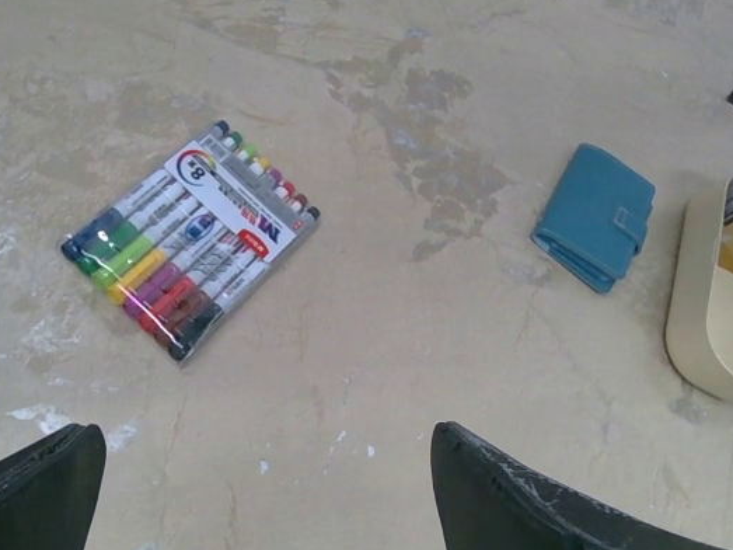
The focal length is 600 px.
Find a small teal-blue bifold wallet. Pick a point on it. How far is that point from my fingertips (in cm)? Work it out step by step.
Where the fingertips would meet: at (264, 437), depth ≈ 14.8 cm
Small teal-blue bifold wallet: at (590, 230), depth ≈ 46.0 cm
Ahead = object depth − fingertip depth = 46.0 − 14.8 = 31.2 cm
Right of the fingertips ≈ 23.4 cm
Down from the fingertips ≈ -10.5 cm
Distance = √(ahead² + right² + down²) = √(31.2² + 23.4² + (-10.5)²) = 40.4 cm
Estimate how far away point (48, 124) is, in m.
0.384
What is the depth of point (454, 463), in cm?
12.8
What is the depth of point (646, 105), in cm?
54.0
